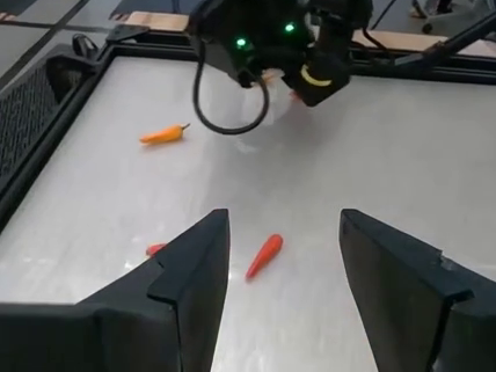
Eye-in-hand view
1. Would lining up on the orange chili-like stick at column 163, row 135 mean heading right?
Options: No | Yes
No
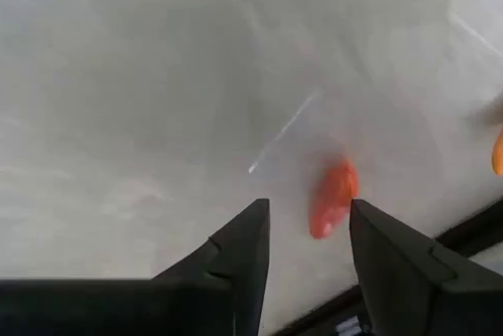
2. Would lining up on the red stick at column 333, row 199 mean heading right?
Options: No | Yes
Yes
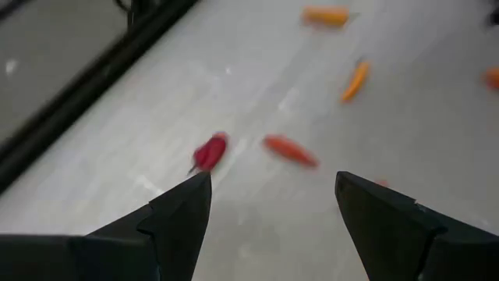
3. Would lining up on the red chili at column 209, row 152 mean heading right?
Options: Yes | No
No
